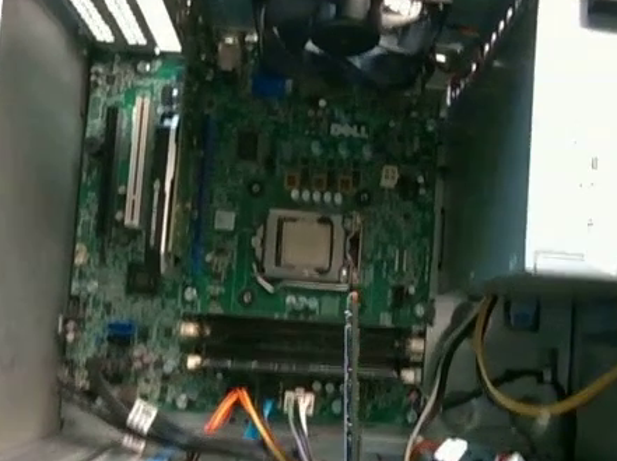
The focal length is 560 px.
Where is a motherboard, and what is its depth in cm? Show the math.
Pixel: (252, 197)
Edge pixels: (79, 209), (433, 250)
Apparent size = sqrt((433 - 79)^2 + (250 - 209)^2) = 356 px
Physical size: about 24.4 cm
Depth = focal length * physical size / apparent size = 560 * 24.4 / 356 = 38.4 cm
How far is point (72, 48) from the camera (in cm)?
35.5
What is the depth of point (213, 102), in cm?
38.2
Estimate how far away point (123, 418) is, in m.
0.31
